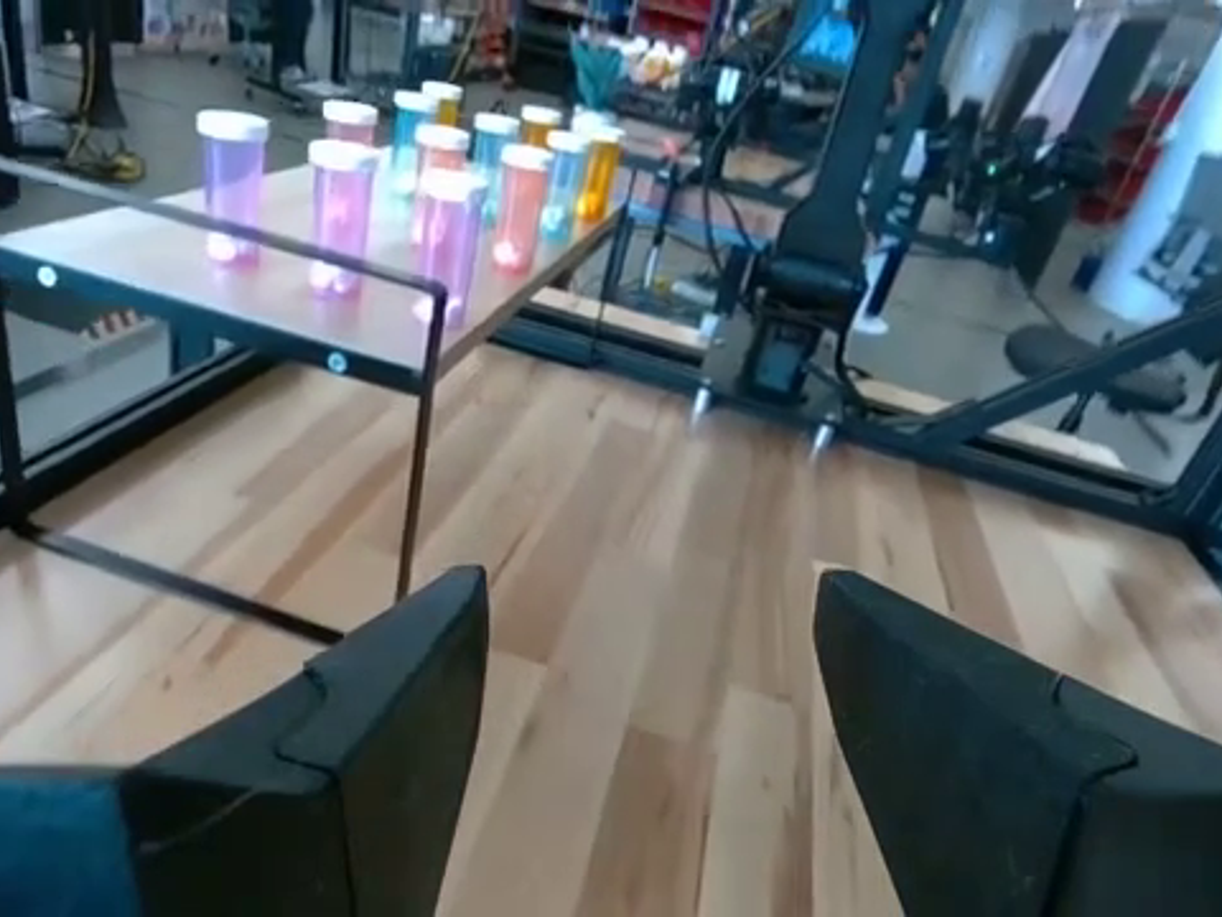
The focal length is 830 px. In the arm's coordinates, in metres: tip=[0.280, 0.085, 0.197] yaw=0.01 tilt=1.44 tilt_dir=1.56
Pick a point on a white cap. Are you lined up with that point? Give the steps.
White cap: at (222, 126)
Going straight down, the gripper lands: below the image
Gap right in the image ≈ -0.172 m
Gap up in the image ≈ 0.285 m
Image right, in the arm's axes = (cos(yaw), sin(yaw)) = (cos(0.01), sin(0.01)) = (1.000, 0.010)
Image up, in the arm's axes = (-sin(yaw), cos(yaw)) = (-0.010, 1.000)
Move = gap right × image right + gap up × image up = -0.172 × (1.000, 0.010) + 0.285 × (-0.010, 1.000) = (-0.175, 0.283) m
New position = tip + move = (0.280, 0.085) + (-0.175, 0.283) = (0.105, 0.368) m
Length of the move = √((-0.175)² + 0.283²) = 0.333 m
Lined up (within 0.02 m)? 0.333 ≥ 0.02, so no
